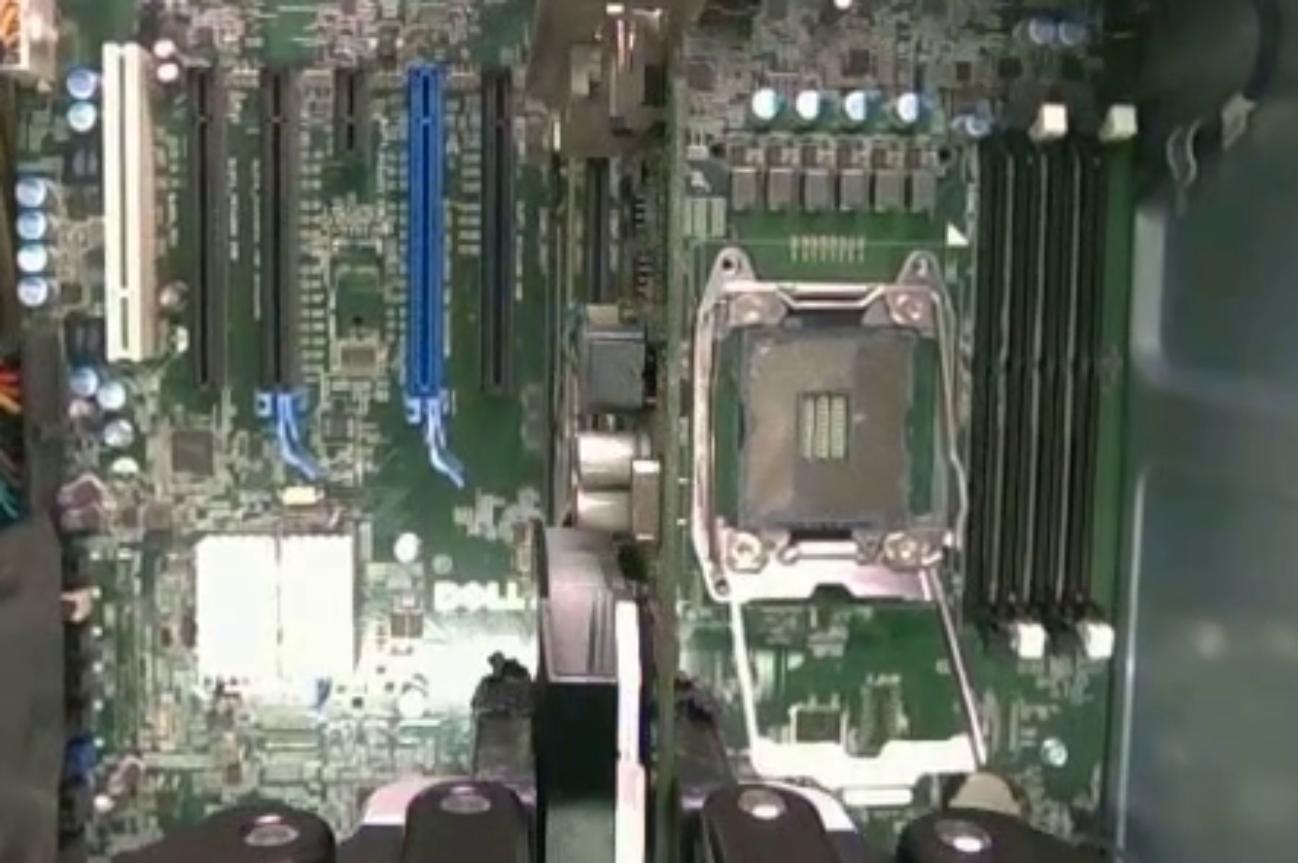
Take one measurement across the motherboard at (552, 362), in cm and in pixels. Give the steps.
Physical span ≈ 30.2 cm
Edge pixels: (68, 374), (1115, 349)
Span in the image = √((1115 − 68)² + (374 − 349)²) = 1047 px
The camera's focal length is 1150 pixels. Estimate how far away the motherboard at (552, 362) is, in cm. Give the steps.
Distance = focal length × physical span / span in the image = 1150 × 30.2 / 1047 = 33.2 cm
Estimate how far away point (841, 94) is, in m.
0.329
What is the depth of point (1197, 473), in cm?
30.9
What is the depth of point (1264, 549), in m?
0.280
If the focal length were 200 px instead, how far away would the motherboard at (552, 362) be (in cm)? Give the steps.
Distance = focal length × physical span / span in the image = 200 × 30.2 / 1047 = 5.8 cm
